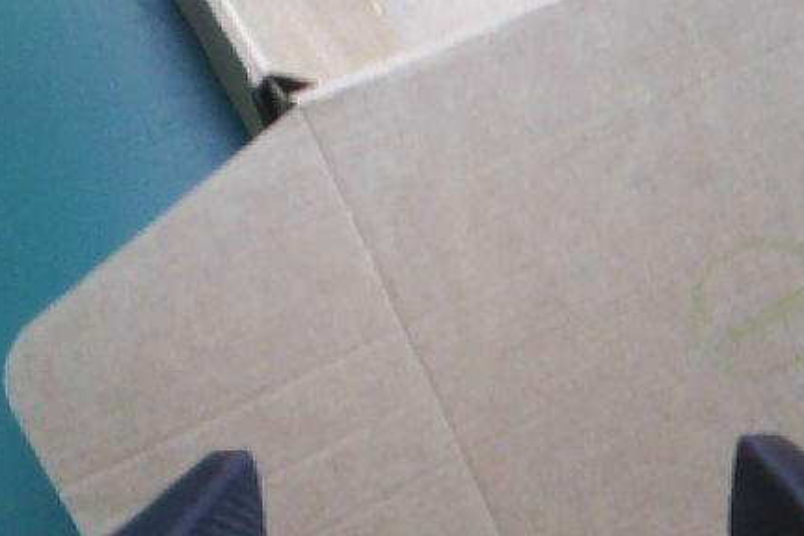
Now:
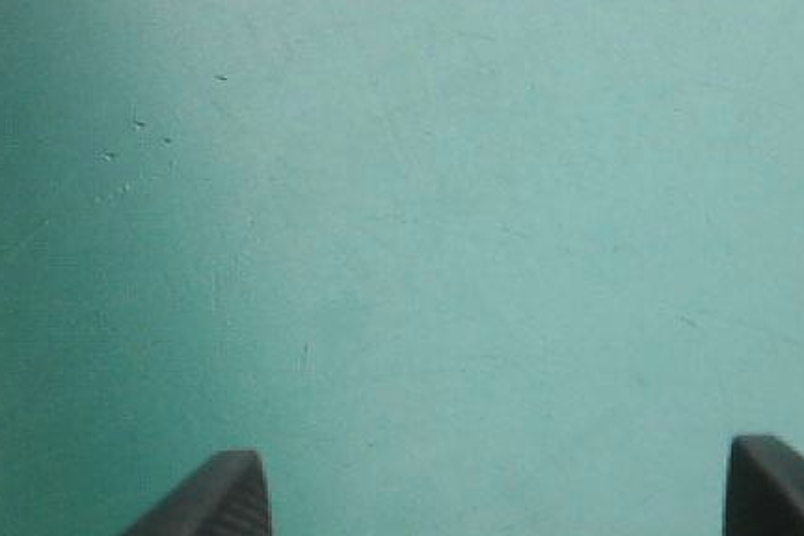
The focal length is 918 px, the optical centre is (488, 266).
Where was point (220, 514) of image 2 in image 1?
on the gripper
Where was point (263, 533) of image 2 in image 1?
on the gripper
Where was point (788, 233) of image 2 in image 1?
hidden
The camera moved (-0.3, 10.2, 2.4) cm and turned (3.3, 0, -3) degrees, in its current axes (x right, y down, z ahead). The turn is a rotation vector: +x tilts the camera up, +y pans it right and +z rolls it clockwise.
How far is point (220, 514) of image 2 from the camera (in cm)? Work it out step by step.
In image 1: it moves with the camera, so can't triangulate
Estimated depth ≈ 10.0 cm
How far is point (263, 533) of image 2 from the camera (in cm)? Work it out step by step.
In image 1: it moves with the camera, so can't triangulate
Estimated depth ≈ 11.5 cm
